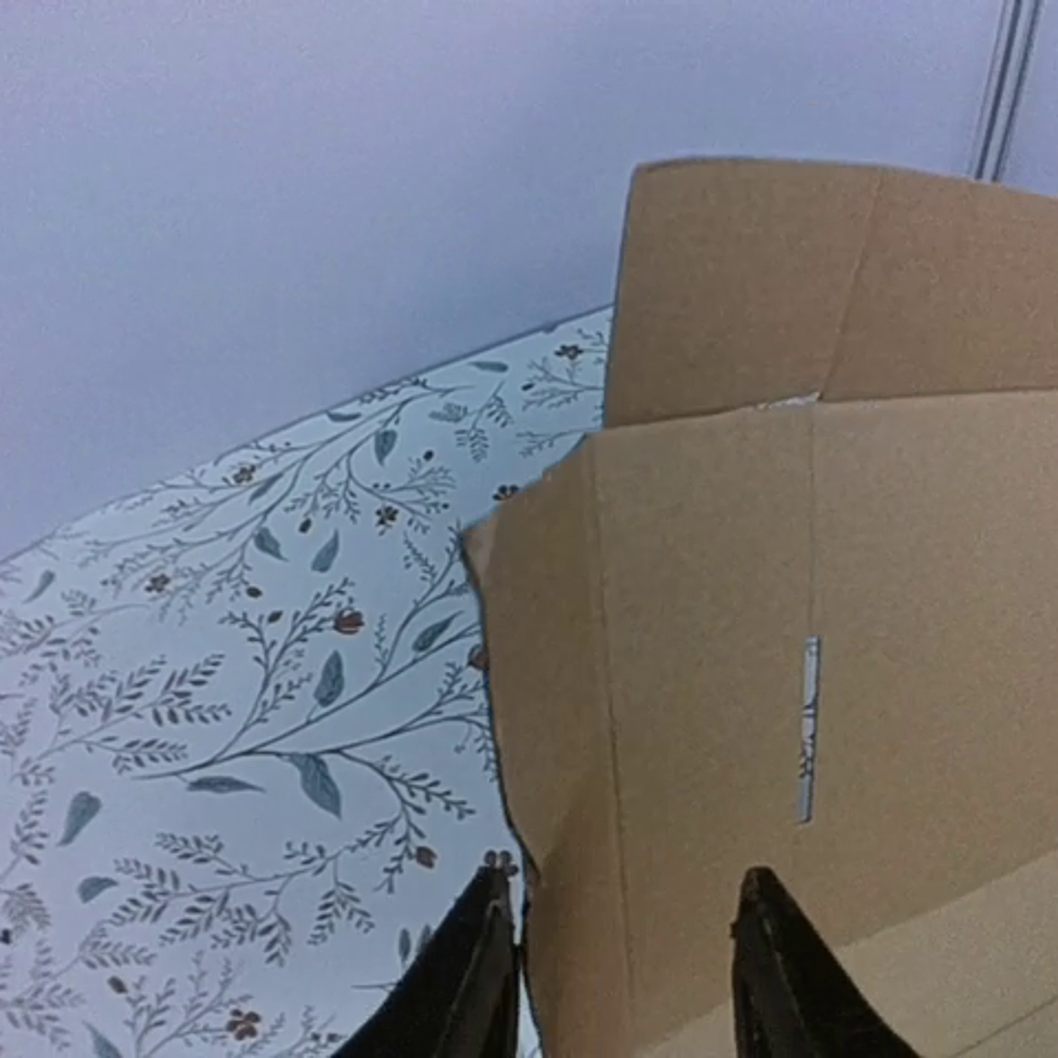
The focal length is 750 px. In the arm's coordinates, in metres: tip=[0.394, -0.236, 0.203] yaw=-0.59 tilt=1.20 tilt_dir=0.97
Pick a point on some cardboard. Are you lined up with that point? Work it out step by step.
Cardboard: at (1043, 516)
Going straight down, the gripper lands at: (608, 1028)
Offset right in the picture ≈ 0.126 m
Offset up in the picture ≈ 0.116 m
Picture right, in the arm's axes = (cos(yaw), sin(yaw)) = (cos(-0.59), sin(-0.59)) = (0.831, -0.556)
Picture up, in the arm's axes = (-sin(yaw), cos(yaw)) = (0.556, 0.831)
Move = offset right × picture right + offset up × picture up = 0.126 × (0.831, -0.556) + 0.116 × (0.556, 0.831) = (0.169, 0.026) m
Goal = tip + move = (0.394, -0.236) + (0.169, 0.026) = (0.563, -0.210) m
Length of the move = √(0.169² + 0.026²) = 0.171 m
Lined up (within 0.02 m)? 0.171 ≥ 0.02, so no
